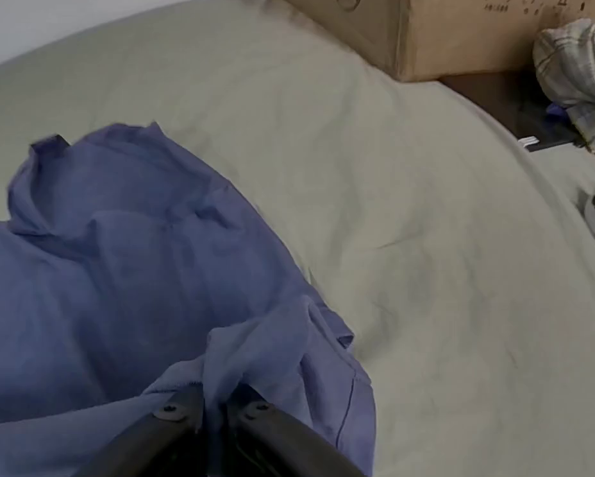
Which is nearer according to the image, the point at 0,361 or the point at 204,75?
the point at 0,361

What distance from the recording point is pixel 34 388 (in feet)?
0.580

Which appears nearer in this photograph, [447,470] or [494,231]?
[447,470]

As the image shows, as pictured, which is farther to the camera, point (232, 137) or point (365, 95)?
point (365, 95)

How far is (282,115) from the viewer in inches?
16.79

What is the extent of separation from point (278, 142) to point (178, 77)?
0.784 ft

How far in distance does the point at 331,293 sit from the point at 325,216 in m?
0.077

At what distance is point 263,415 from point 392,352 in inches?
6.57

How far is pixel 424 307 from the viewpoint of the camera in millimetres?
259

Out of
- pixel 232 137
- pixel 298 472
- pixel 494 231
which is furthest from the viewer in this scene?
pixel 232 137

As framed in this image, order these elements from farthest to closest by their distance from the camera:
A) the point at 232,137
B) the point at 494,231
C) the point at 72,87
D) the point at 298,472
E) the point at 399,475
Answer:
the point at 72,87, the point at 232,137, the point at 494,231, the point at 399,475, the point at 298,472

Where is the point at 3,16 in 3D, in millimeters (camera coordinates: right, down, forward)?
(-667, -540, 556)

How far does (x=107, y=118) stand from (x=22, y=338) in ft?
1.043

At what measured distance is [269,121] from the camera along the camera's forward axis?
16.37 inches

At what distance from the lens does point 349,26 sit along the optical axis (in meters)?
0.469

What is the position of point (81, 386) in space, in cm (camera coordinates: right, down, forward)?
(-12.8, 9.3, 18.4)

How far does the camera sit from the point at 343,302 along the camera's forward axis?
0.843 feet

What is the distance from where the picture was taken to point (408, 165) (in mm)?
376

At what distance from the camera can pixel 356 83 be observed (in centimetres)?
49.7

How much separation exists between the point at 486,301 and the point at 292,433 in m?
0.242

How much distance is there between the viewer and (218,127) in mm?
399

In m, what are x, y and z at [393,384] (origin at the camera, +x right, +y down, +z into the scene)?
(0.064, 0.091, 0.218)

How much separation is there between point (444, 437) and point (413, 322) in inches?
3.24
